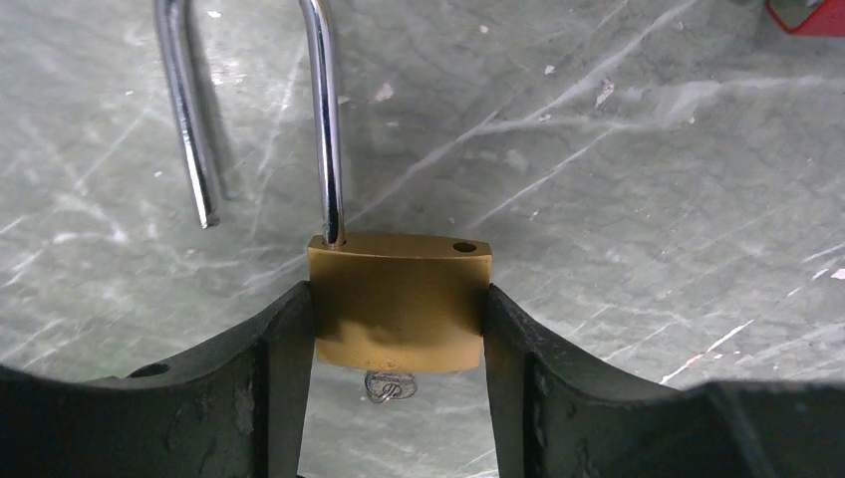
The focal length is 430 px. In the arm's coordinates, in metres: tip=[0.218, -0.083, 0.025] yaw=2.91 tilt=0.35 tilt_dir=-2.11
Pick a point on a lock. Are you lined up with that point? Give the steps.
Lock: pixel (400, 284)
Where the gripper would land: (403, 292)
Offset right in the image ≈ -0.002 m
Offset up in the image ≈ 0.014 m
Image right, in the arm's axes = (cos(yaw), sin(yaw)) = (cos(2.91), sin(2.91)) = (-0.973, 0.230)
Image up, in the arm's axes = (-sin(yaw), cos(yaw)) = (-0.230, -0.973)
Move = offset right × image right + offset up × image up = -0.002 × (-0.973, 0.230) + 0.014 × (-0.230, -0.973) = (-0.001, -0.014) m
New position = tip + move = (0.218, -0.083) + (-0.001, -0.014) = (0.217, -0.097) m
Distance to move = √((-0.001)² + (-0.014)²) = 0.014 m
Lined up (within 0.02 m)? 0.014 < 0.02, so yes
